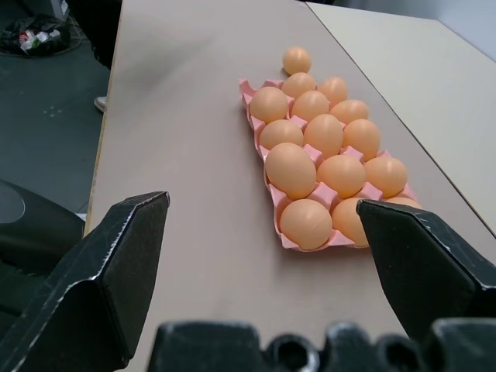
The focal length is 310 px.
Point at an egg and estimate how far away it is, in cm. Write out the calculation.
Location: (305, 222)
Opposite edges: (287, 207), (327, 239)
Size in the image = sqrt((327 - 287)^2 + (239 - 207)^2) = 51 px
True size ≈ 3.8 cm
Distance from the camera = focal length * true size / size in the image = 310 * 3.8 / 51 = 23.1 cm
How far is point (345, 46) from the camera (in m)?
0.562
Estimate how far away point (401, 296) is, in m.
0.079
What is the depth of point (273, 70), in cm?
44.9
